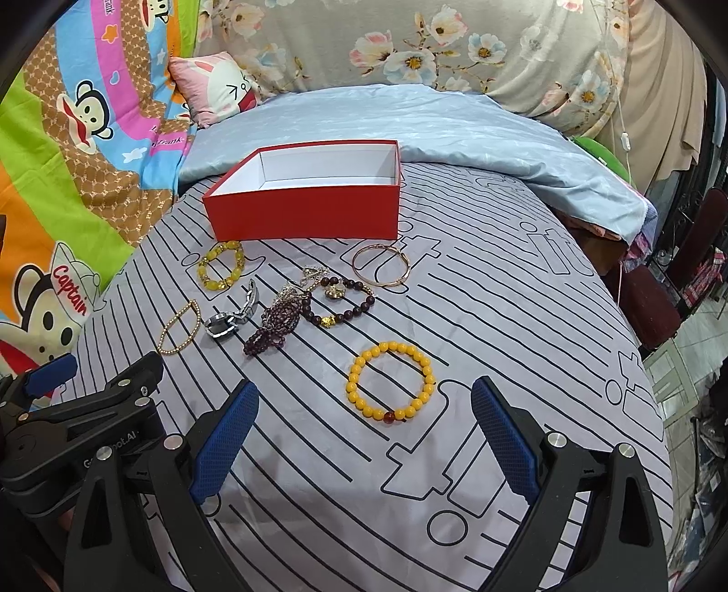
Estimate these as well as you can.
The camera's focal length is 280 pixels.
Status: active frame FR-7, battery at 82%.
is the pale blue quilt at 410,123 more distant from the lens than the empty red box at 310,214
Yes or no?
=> yes
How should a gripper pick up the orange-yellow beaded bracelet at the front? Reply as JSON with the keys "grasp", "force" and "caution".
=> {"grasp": "pinch a few beads on one side of the loop", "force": "gentle", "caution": "lift slowly so the string is not stretched or snapped"}
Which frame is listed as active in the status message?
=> FR-7
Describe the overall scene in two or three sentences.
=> A bed with a grey, black-lined sheet holds an assortment of bracelets and other jewellery in front of an open box. Black gripper jaws with blue pads reach in from the bottom of the view. Colourful cartoon-monkey fabric hangs on the left, and a floral fabric covers the back.
